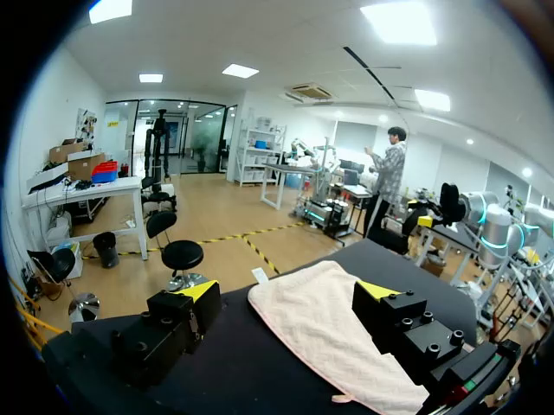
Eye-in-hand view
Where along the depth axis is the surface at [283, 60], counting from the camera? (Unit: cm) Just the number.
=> 178.1
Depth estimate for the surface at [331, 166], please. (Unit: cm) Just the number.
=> 283.4
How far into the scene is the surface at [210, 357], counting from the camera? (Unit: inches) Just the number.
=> 9.2
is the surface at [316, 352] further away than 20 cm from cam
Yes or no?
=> yes
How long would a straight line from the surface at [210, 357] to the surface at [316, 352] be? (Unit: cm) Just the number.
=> 19.9
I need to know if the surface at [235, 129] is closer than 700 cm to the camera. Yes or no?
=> yes
